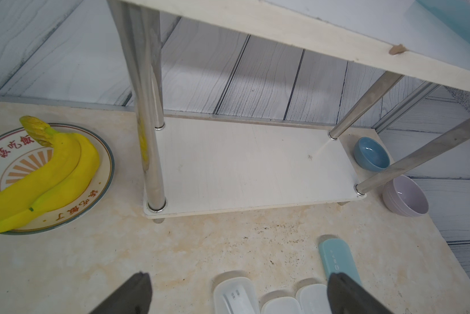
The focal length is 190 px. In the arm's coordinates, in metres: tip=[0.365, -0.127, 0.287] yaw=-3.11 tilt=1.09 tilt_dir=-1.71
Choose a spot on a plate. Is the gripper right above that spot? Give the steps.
Plate: pixel (13, 154)
Where the gripper would land: (182, 298)
Error right in the image ~ -0.312 m
Error up in the image ~ 0.193 m
Image right, in the arm's axes = (cos(yaw), sin(yaw)) = (cos(-3.11), sin(-3.11)) = (-1.000, -0.032)
Image up, in the arm's axes = (-sin(yaw), cos(yaw)) = (0.032, -1.000)
Move = error right * image right + error up * image up = -0.312 * (-1.000, -0.032) + 0.193 * (0.032, -1.000) = (0.318, -0.183) m
New position = tip + move = (0.365, -0.127) + (0.318, -0.183) = (0.683, -0.310) m
Length of the move = sqrt(0.318**2 + (-0.183)**2) = 0.367 m
Lined up (within 0.02 m)? 0.367 >= 0.02, so no
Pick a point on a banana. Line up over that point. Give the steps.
Banana: pixel (71, 187)
Where the gripper would land: (182, 298)
Error right in the image ~ -0.191 m
Error up in the image ~ 0.134 m
Image right, in the arm's axes = (cos(yaw), sin(yaw)) = (cos(-3.11), sin(-3.11)) = (-1.000, -0.032)
Image up, in the arm's axes = (-sin(yaw), cos(yaw)) = (0.032, -1.000)
Move = error right * image right + error up * image up = -0.191 * (-1.000, -0.032) + 0.134 * (0.032, -1.000) = (0.195, -0.128) m
New position = tip + move = (0.365, -0.127) + (0.195, -0.128) = (0.560, -0.255) m
Length of the move = sqrt(0.195**2 + (-0.128)**2) = 0.233 m
Lined up already (within 0.02 m)? 0.233 >= 0.02, so no
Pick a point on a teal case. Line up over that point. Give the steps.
Teal case: pixel (334, 250)
Where the gripper would land: (182, 298)
Error right in the image ~ 0.315 m
Error up in the image ~ 0.086 m
Image right, in the arm's axes = (cos(yaw), sin(yaw)) = (cos(-3.11), sin(-3.11)) = (-1.000, -0.032)
Image up, in the arm's axes = (-sin(yaw), cos(yaw)) = (0.032, -1.000)
Move = error right * image right + error up * image up = 0.315 * (-1.000, -0.032) + 0.086 * (0.032, -1.000) = (-0.312, -0.096) m
New position = tip + move = (0.365, -0.127) + (-0.312, -0.096) = (0.053, -0.223) m
Length of the move = sqrt((-0.312)**2 + (-0.096)**2) = 0.326 m
Lined up already (within 0.02 m)? 0.326 >= 0.02, so no
